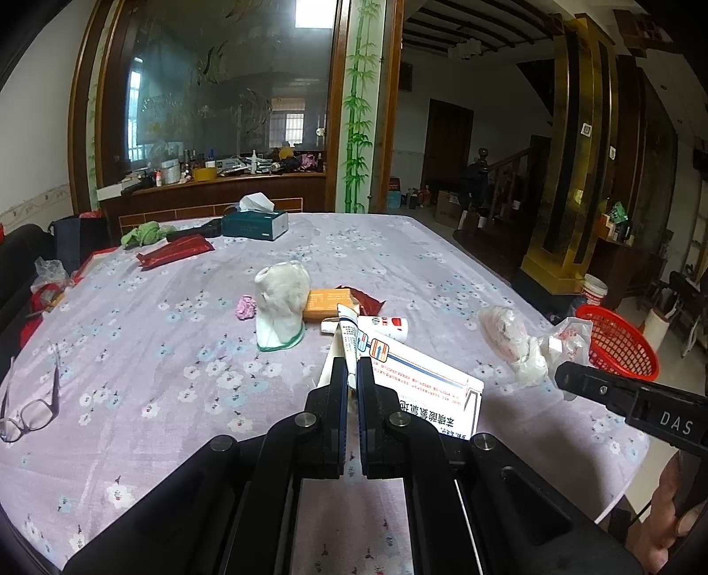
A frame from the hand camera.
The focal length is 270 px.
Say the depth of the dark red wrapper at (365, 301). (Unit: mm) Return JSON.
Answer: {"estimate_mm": 349}
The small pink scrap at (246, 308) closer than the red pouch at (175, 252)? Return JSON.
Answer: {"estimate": true}
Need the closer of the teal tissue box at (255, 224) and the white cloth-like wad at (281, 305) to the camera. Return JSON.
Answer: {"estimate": "white cloth-like wad"}
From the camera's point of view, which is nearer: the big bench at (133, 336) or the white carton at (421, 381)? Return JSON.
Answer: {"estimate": "white carton"}
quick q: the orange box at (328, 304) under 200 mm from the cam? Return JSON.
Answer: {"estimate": false}
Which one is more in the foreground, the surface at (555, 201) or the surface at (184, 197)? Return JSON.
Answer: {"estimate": "surface at (184, 197)"}
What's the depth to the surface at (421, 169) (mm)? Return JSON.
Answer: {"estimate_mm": 4518}
